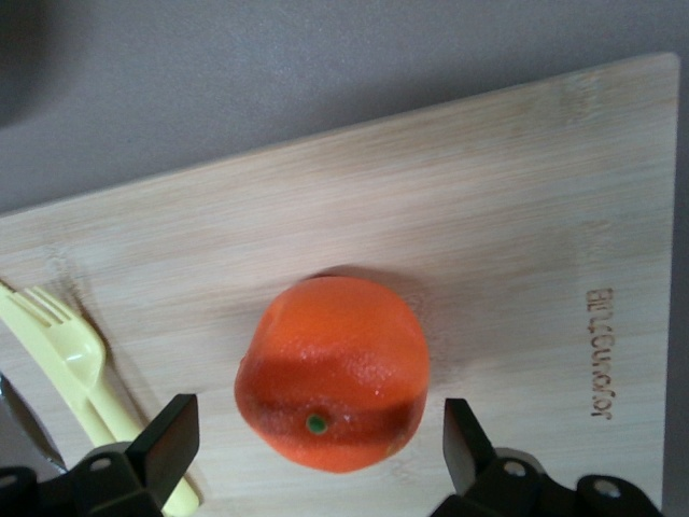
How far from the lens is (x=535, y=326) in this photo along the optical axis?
18.2 cm

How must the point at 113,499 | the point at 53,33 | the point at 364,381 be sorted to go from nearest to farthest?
the point at 113,499 → the point at 364,381 → the point at 53,33

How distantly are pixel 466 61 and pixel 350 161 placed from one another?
0.189 feet

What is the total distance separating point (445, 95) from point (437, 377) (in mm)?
125

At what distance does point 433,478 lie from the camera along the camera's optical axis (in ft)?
0.732

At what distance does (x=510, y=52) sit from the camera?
15.5 centimetres

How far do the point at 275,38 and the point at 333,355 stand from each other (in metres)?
0.123

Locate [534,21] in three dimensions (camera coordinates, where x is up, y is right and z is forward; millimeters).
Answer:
(88, 68, 151)

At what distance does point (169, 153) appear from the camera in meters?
0.184

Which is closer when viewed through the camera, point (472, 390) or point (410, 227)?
point (410, 227)

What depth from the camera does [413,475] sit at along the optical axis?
223 millimetres

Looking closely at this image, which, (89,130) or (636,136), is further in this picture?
(89,130)

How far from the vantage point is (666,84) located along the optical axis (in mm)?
142

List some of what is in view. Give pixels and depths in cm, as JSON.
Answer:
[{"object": "board", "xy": [517, 238], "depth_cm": 16.8}, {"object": "orange", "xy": [332, 372], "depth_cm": 13.8}]

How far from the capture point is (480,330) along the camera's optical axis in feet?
0.608

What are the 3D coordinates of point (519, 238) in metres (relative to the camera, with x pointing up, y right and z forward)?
(0.010, 0.069, 0.168)

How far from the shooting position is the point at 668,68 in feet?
0.461

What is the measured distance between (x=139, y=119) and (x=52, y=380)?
14.5cm
